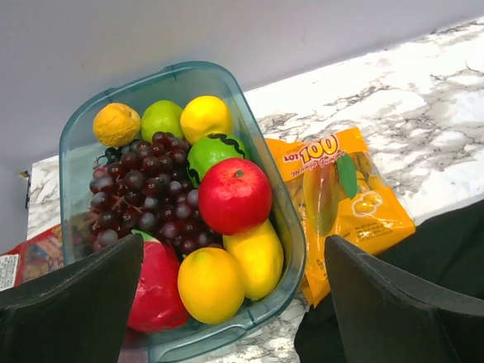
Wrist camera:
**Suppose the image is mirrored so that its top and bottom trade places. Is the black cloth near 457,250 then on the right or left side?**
right

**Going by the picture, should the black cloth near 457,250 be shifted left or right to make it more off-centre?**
right

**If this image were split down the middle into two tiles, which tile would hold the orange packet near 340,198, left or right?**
right

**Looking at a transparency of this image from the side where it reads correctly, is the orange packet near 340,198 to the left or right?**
right

